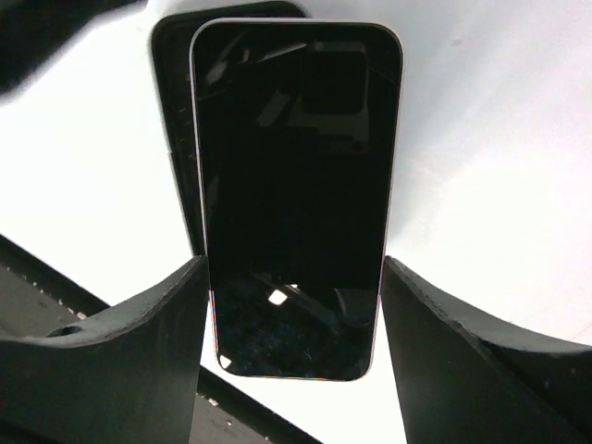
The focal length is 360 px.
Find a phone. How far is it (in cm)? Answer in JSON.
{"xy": [297, 96], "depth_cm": 12.3}
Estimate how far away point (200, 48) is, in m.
0.119
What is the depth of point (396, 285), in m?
0.116
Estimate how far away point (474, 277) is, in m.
0.196
